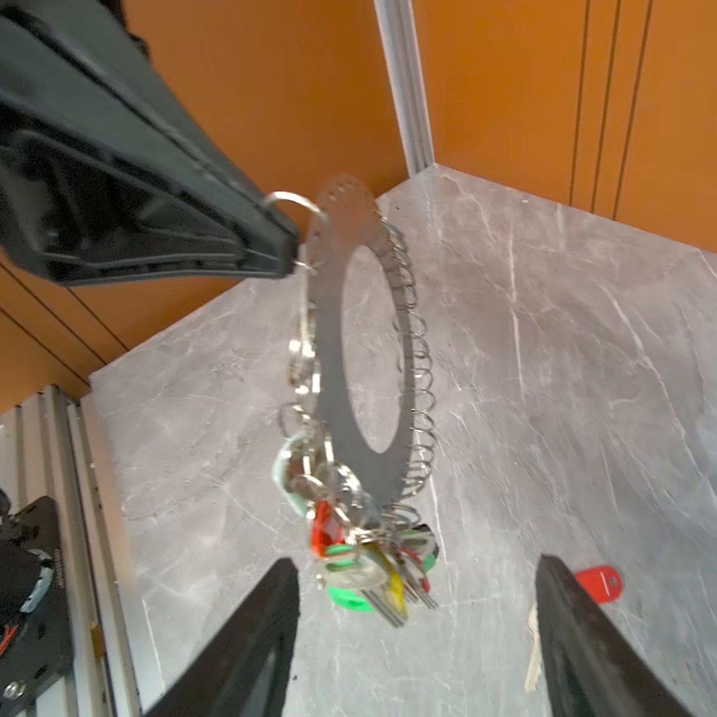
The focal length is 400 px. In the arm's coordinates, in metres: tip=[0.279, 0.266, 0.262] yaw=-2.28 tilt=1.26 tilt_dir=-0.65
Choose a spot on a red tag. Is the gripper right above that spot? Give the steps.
Red tag: at (598, 578)
Where the gripper would land: (483, 704)
Gap right in the image ≈ 0.095 m
Gap up in the image ≈ 0.064 m
Image right, in the arm's axes = (cos(yaw), sin(yaw)) = (cos(-2.28), sin(-2.28)) = (-0.651, -0.759)
Image up, in the arm's axes = (-sin(yaw), cos(yaw)) = (0.759, -0.651)
Move = gap right * image right + gap up * image up = 0.095 * (-0.651, -0.759) + 0.064 * (0.759, -0.651) = (-0.013, -0.114) m
Target = tip + move = (0.279, 0.266) + (-0.013, -0.114) = (0.266, 0.152) m
Length of the move = sqrt((-0.013)^2 + (-0.114)^2) = 0.115 m
Lined up (within 0.02 m)? 0.115 >= 0.02, so no
